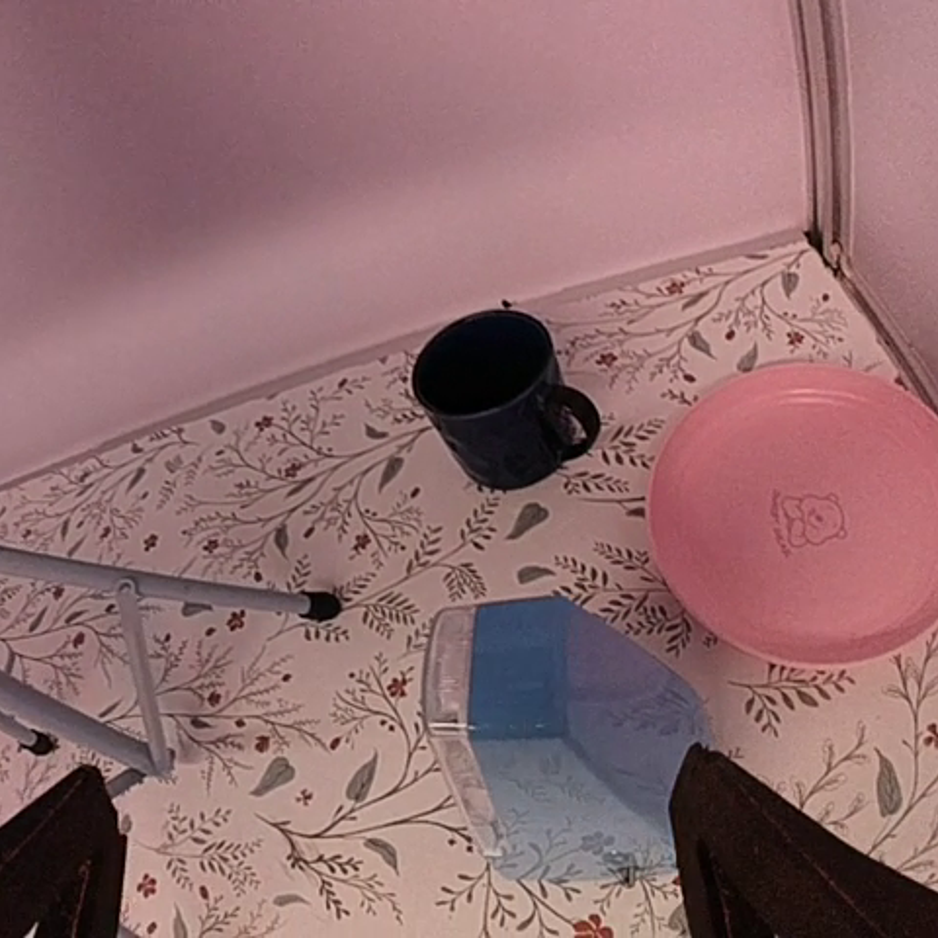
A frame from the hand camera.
gripper advance to level with the pink plate at (811, 511): 8.8 inches
the metronome at (563, 753) depth value: 6.0 inches
left or right the metronome at (563, 753): right
TCP lateral offset to the pink plate at (811, 511): right: 9.5 inches
